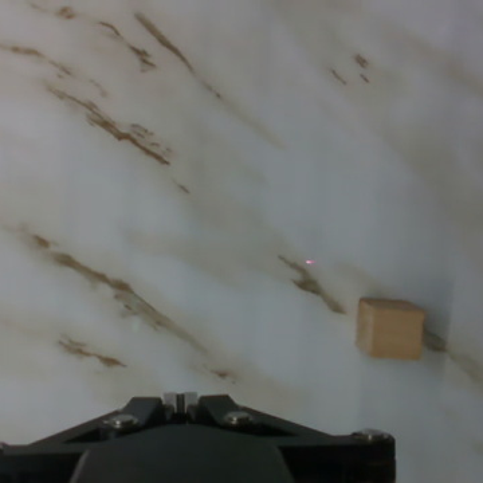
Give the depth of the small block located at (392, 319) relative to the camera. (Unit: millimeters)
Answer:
About 367 millimeters from the camera.
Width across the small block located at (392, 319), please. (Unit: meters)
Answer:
I'd say 0.04 meters.
